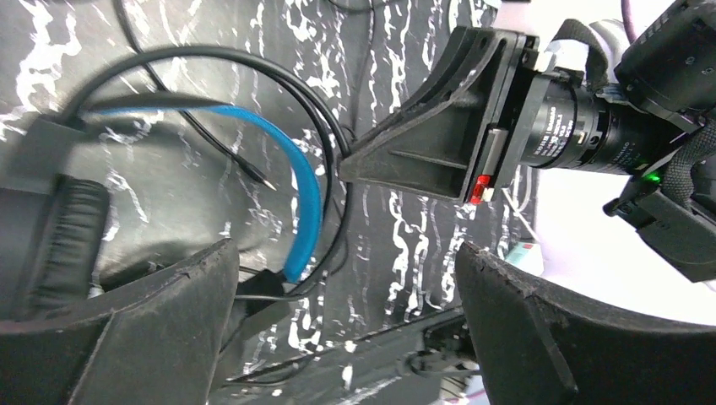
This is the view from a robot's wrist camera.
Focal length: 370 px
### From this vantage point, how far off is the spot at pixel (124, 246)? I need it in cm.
26.1 cm.

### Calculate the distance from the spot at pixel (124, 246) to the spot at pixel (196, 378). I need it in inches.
7.6 in.

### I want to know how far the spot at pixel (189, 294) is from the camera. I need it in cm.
10.4 cm.

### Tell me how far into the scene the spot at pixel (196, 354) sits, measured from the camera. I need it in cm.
10.9 cm.

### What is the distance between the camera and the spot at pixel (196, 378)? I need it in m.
0.110 m.

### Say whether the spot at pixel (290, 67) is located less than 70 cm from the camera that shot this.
Yes.

